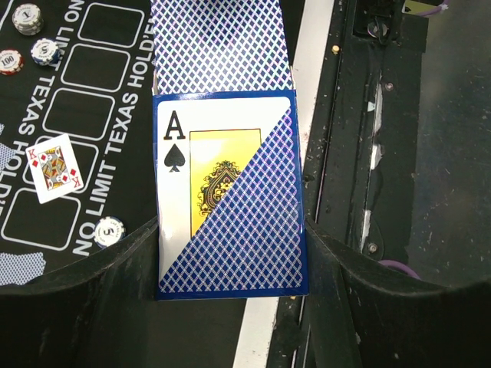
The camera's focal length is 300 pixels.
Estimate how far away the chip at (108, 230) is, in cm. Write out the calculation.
Real span ≈ 4.0 cm
Endpoints: (94, 238), (122, 224)
Span in the image = √((122 - 94)² + (238 - 224)²) = 31 px
Distance = focal length · real span / span in the image = 300 · 4.0 / 31 = 38.7 cm
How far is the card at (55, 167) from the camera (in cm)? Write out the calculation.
Real span ≈ 6.3 cm
Endpoints: (32, 175), (76, 161)
Span in the image = √((76 - 32)² + (175 - 161)²) = 46 px
Distance = focal length · real span / span in the image = 300 · 6.3 / 46 = 41.1 cm
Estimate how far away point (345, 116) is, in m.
0.44
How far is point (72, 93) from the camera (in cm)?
44.6
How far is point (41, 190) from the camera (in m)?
0.41
